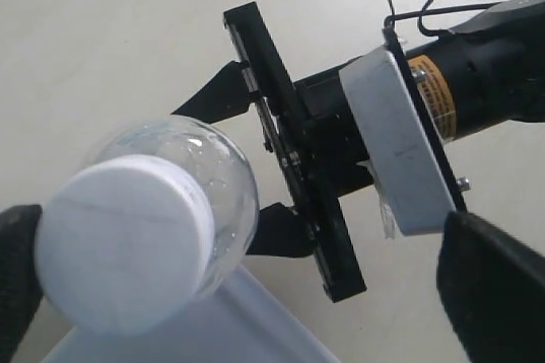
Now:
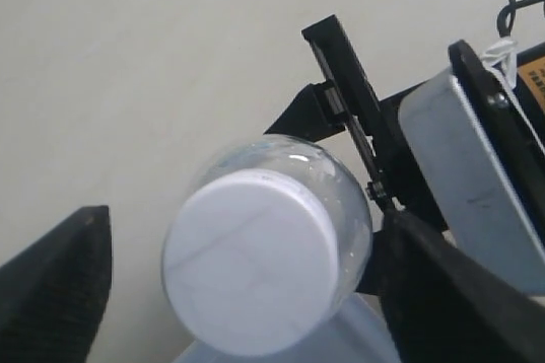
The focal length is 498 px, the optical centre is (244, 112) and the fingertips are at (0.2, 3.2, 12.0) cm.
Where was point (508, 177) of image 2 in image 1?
[426, 135]
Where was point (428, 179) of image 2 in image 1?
[365, 137]
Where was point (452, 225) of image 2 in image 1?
[381, 176]
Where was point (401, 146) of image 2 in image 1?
[321, 118]
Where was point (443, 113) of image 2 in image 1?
[381, 80]
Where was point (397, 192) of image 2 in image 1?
[312, 160]
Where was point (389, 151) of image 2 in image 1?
[304, 125]
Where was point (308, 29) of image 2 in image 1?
[229, 12]
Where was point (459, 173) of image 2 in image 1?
[390, 131]
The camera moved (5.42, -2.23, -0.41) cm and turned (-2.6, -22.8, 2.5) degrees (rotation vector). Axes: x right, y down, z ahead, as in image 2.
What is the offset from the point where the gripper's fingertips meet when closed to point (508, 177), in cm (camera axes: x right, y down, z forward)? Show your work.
Same point in image 1: (426, 135)
Lens distortion: small
With the camera's turn undone = (426, 135) rotated by (2.6, 22.8, -2.5) degrees = (707, 100)
Shift in x = 707 - 508 = 199 px
Pixels from centre = 707 - 244 = 463 px
Depth = (focal length * move right - pixels from centre * move ahead) / shift = (498 * 5.42 - 463 * (-0.41)) / 199 = (2699.16 - (-189.83)) / 199 = 2888.99 / 199 = 14.5 cm
Right of the camera = (x - centre x) * depth / focal length = (508 - 244) * 14.5 / 498 = 7.7 cm
Down from the camera = (y - centre y) * depth / focal length = (177 - 112) * 14.5 / 498 = 1.9 cm
Offset = (right, down, depth) - fingertips = (7.7, 1.9, 14.5) - (0.2, 3.2, 12.0) = (7.5, -1.3, 2.5) cm
Is that point where the fingertips would close? no
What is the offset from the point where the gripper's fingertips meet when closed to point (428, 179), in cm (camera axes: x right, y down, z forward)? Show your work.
Same point in image 1: (365, 137)
Lens distortion: small
With the camera's turn undone = (365, 137) rotated by (2.6, 22.8, -2.5) degrees = (612, 106)
Shift in x = 612 - 428 = 184 px
Pixels from centre = 612 - 244 = 368 px
Depth = (focal length * move right - pixels from centre * move ahead) / shift = (498 * 5.42 - 368 * (-0.41)) / 184 = (2699.16 - (-150.88)) / 184 = 2850.04 / 184 = 15.5 cm
Right of the camera = (x - centre x) * depth / focal length = (428 - 244) * 15.5 / 498 = 5.7 cm
Down from the camera = (y - centre y) * depth / focal length = (179 - 112) * 15.5 / 498 = 2.1 cm
Offset = (right, down, depth) - fingertips = (5.7, 2.1, 15.5) - (0.2, 3.2, 12.0) = (5.5, -1.1, 3.5) cm
Is that point where the fingertips would close? no
